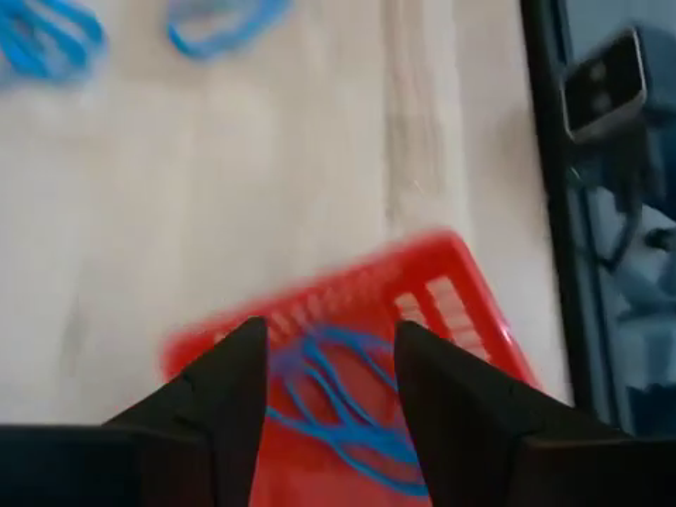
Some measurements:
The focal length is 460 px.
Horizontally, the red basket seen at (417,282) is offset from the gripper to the right.
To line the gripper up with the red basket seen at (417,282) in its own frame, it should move 4.6 centimeters to the right and 2.1 centimeters down.
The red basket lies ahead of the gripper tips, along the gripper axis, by 8.2 centimeters.
